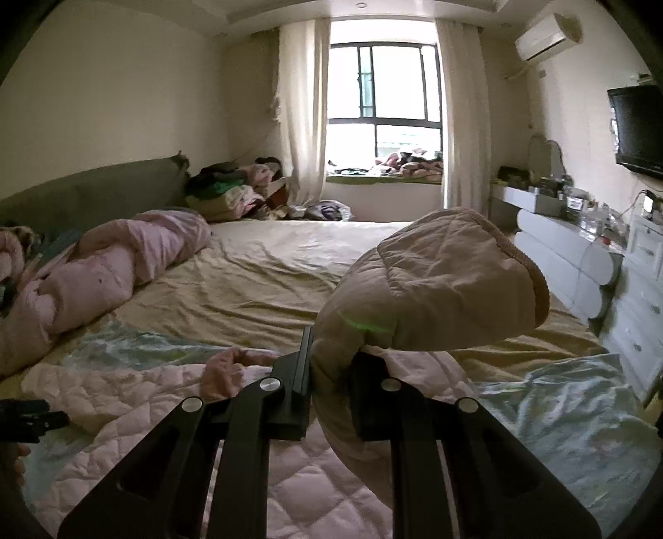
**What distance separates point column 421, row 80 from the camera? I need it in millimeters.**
approx. 2434 mm

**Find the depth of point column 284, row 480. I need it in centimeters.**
approx. 23.7 cm

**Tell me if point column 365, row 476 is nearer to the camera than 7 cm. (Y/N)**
N

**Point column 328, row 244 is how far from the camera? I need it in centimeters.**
approx. 117.8 cm

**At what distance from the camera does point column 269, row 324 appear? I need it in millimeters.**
approx. 609 mm

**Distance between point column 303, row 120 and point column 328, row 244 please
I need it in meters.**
approx. 1.740 m

